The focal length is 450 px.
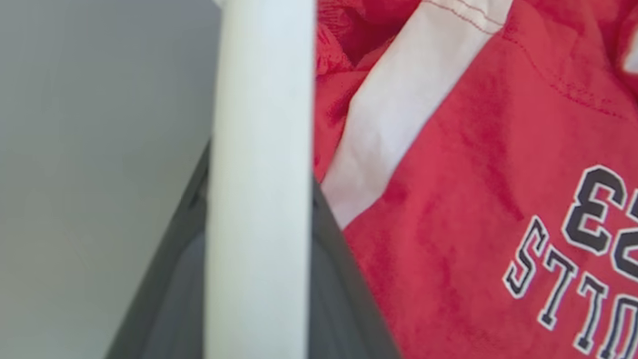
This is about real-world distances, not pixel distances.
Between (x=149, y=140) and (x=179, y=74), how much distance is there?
3.3cm

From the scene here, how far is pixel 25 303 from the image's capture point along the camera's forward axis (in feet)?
0.574

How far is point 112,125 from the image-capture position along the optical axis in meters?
0.182

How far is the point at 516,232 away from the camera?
0.149 metres

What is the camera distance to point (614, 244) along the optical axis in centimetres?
15.5

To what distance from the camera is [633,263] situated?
15.5cm

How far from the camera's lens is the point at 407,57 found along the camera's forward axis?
0.503 feet

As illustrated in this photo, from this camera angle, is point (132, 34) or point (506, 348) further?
point (132, 34)

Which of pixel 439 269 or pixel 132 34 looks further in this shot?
pixel 132 34

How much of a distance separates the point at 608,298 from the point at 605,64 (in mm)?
80

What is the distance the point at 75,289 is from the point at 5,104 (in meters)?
0.085

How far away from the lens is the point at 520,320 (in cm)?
14.5

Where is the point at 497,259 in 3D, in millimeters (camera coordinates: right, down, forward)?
(52, 23, 146)

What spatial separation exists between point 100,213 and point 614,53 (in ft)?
0.692

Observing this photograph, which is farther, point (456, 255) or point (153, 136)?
point (153, 136)

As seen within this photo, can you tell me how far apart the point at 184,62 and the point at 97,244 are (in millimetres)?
90

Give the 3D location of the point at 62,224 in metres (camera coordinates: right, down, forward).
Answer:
(-0.109, 0.021, 0.178)

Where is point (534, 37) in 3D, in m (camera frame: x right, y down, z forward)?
(0.071, -0.047, 0.156)

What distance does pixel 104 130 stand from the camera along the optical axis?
0.593 feet

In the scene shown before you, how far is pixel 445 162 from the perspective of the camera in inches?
5.89

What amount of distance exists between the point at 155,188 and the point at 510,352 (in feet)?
0.467
